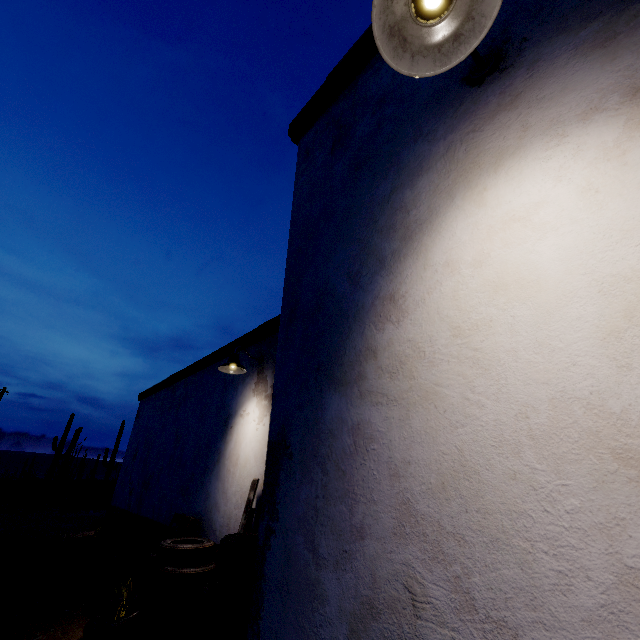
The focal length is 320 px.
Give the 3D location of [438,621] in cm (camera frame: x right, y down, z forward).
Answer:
(36, 92, 98)

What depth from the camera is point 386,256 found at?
1.69 meters

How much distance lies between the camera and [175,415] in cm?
805

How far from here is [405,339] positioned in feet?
4.65

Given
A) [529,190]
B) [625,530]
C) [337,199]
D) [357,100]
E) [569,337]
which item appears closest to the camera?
[625,530]

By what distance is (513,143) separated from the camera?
4.35 feet

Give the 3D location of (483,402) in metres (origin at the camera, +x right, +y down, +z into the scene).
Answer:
(0.55, 0.28, 1.08)

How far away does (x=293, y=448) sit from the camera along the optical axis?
1.75m

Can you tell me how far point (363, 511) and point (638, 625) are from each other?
2.63 feet

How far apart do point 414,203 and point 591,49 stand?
2.66 ft

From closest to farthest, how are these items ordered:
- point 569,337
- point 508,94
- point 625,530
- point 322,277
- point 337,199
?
point 625,530, point 569,337, point 508,94, point 322,277, point 337,199

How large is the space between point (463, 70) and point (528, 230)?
114 cm

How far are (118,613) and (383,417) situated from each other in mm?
4978

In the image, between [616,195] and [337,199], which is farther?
[337,199]

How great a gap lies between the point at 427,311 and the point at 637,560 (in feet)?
2.99

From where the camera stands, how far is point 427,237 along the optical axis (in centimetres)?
151

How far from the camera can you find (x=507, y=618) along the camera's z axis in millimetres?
860

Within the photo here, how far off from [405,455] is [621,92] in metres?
1.46

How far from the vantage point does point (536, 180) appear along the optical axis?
1.20 meters

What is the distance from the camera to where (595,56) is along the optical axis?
46.5 inches

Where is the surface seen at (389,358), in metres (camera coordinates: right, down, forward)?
(0.31, 0.17, 1.45)

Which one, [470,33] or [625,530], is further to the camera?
[470,33]
